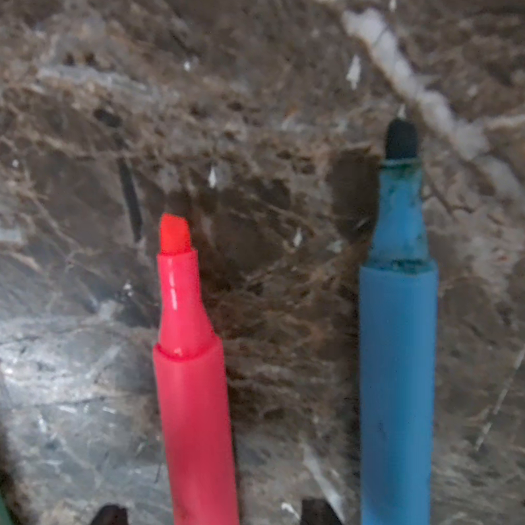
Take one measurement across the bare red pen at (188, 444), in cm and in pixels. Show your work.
Real size: about 1.4 cm
Edges: (164, 447), (231, 441)
Size in the image = sqrt((231 - 164)^2 + (447 - 441)^2) = 67 px
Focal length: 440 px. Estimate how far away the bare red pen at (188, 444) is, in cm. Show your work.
Distance = focal length * real size / size in the image = 440 * 1.4 / 67 = 9.2 cm
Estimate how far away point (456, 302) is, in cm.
10.0
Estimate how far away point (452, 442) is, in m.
0.109
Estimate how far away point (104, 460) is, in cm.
11.0
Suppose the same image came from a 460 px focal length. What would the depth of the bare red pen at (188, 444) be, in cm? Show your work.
Distance = focal length * real size / size in the image = 460 * 1.4 / 67 = 9.6 cm
